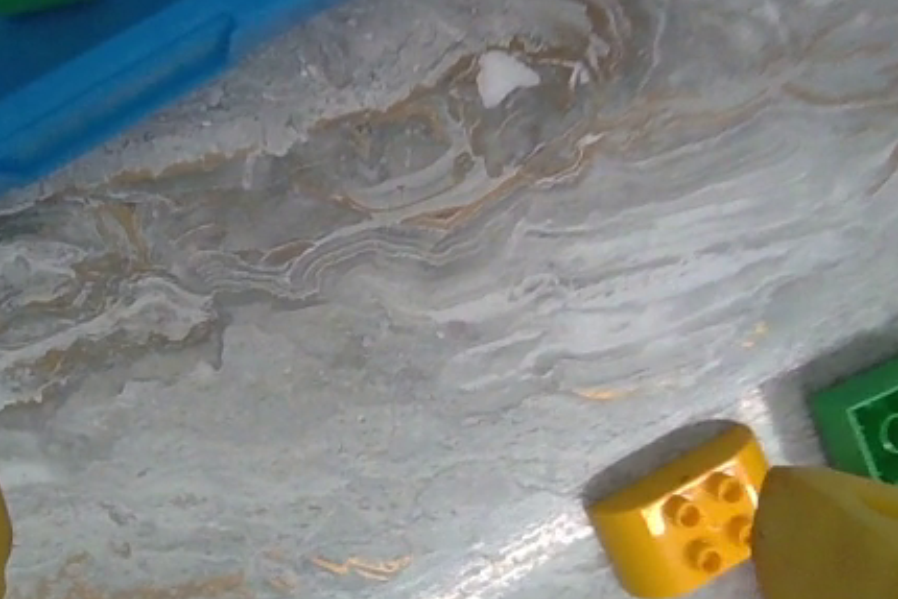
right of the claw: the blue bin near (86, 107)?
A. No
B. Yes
A
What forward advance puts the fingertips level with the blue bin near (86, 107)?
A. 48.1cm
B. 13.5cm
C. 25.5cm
B
